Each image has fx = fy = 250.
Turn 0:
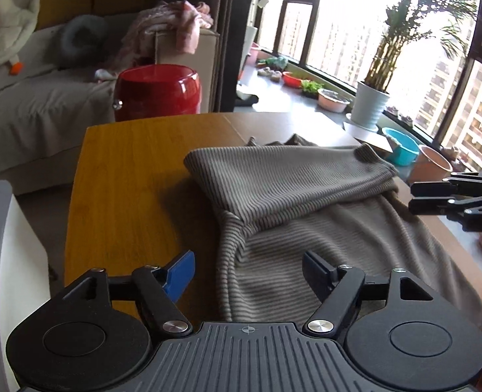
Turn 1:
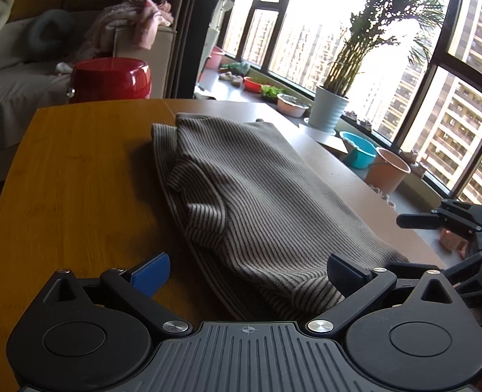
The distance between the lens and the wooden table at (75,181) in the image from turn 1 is 22.6 cm.
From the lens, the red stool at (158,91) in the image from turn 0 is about 54.1 cm away.
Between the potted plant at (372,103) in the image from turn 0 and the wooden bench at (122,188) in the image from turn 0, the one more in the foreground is the wooden bench.
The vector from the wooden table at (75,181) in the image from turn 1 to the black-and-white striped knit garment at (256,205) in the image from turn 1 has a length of 19.7 cm.
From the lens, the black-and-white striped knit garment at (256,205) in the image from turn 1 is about 22.3 cm away.
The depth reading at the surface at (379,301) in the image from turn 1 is 7.5 cm.
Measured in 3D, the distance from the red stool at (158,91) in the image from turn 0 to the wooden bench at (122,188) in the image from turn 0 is 36.3 cm.
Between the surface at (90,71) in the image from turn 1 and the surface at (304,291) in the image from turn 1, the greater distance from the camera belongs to the surface at (90,71) in the image from turn 1.
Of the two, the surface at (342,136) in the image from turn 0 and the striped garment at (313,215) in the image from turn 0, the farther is the surface at (342,136) in the image from turn 0.
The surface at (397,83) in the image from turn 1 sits 161.4 cm from the camera.
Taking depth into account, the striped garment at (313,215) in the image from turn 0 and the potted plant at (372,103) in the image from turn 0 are 186.7 cm apart.
